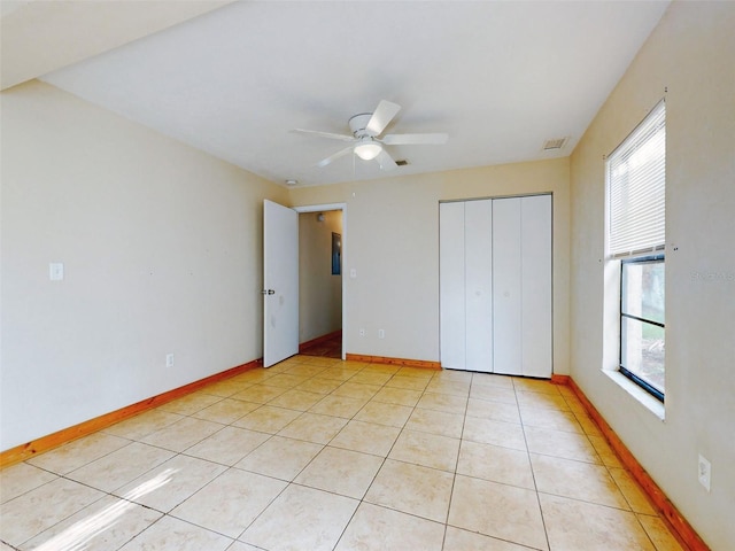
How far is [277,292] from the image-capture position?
4.01m

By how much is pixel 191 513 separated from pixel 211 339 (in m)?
2.00

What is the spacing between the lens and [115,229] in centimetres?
242

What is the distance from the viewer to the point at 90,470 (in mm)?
1833

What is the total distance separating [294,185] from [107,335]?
111 inches

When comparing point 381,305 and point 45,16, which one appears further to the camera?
point 381,305

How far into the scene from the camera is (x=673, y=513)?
4.58ft

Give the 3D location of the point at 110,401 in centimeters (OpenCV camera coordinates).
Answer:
(-199, 97, 238)

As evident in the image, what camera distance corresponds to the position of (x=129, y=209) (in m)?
2.51

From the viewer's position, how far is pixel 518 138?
9.27 ft

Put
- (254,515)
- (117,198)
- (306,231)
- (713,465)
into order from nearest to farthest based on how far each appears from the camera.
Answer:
1. (713,465)
2. (254,515)
3. (117,198)
4. (306,231)

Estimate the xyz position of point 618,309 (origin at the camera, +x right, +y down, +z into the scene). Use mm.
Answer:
(1846, 249, 2256)

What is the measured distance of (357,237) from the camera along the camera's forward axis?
13.6 ft

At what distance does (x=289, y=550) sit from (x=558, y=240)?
3484 mm

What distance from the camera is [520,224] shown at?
3.45m

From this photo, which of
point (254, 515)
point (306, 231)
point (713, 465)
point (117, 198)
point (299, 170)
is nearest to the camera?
point (713, 465)

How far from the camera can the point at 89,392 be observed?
2.24 m

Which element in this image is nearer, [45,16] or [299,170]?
[45,16]

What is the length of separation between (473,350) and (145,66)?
12.5ft

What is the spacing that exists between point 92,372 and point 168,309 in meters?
0.72

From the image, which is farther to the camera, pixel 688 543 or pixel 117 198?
pixel 117 198

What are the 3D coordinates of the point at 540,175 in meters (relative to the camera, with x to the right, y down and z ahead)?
(1.90, -1.11, 3.37)

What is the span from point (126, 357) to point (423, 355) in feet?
9.83
